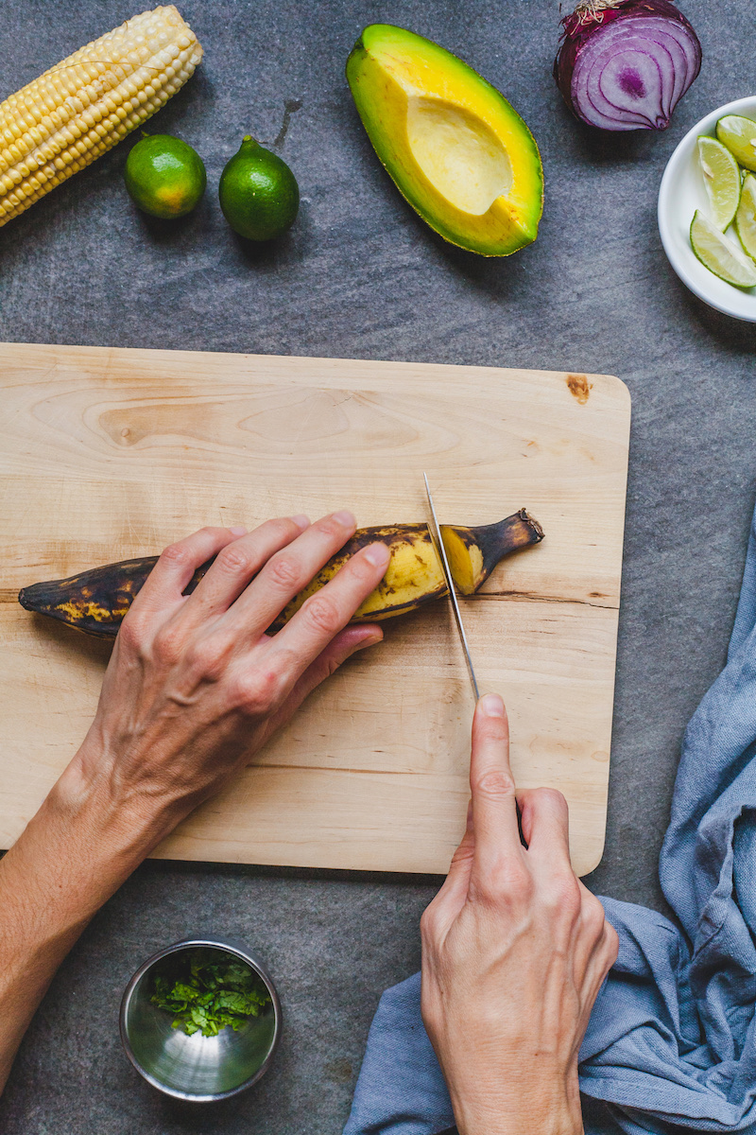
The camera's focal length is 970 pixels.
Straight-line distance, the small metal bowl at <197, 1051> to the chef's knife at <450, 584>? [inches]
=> 11.4 in
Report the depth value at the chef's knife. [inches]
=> 20.2 in
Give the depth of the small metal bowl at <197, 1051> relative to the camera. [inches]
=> 20.8 in
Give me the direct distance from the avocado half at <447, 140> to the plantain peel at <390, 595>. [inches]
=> 10.2 in
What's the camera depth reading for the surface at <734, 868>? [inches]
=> 21.2 in
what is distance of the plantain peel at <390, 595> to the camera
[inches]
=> 19.6 in
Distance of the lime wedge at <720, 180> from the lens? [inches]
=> 21.7 in
